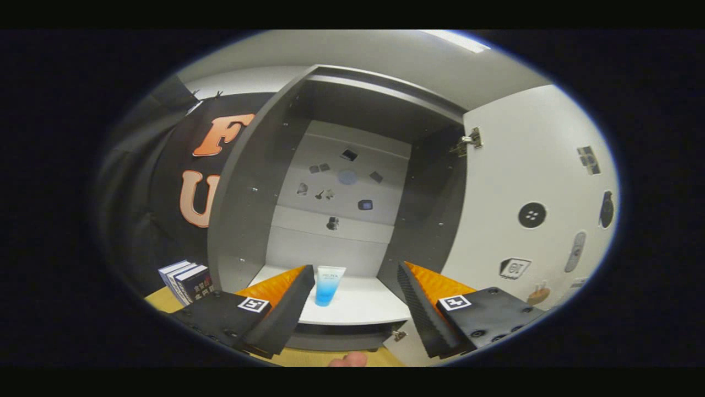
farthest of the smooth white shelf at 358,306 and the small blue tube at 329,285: The smooth white shelf.
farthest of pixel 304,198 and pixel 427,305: Pixel 304,198.
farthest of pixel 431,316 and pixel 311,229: Pixel 311,229.
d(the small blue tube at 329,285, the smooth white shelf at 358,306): 131 millimetres.
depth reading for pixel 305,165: 550 millimetres.
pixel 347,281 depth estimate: 538 millimetres.
